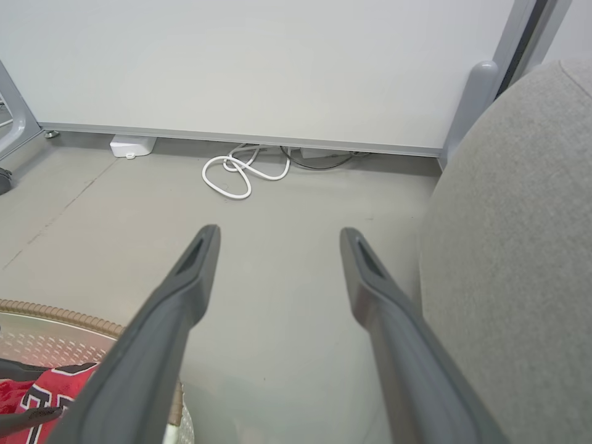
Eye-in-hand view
I want to know how far point 293,126 is from the camera. In cm, please.

60.8 cm

I want to know how far point 330,392 is from the camera. In cm, please.

37.0 cm

I want to know how far point 69,18 is from the camera. In cm, please.

51.1 cm

I want to know how far point 55,126 is from the camera. In cm, please.

69.6 cm

I want to know how far point 440,130 is from the camera. In cm, please.

57.0 cm

I want to know how far point 410,319 is from the camera. In cm, please.

7.2 cm

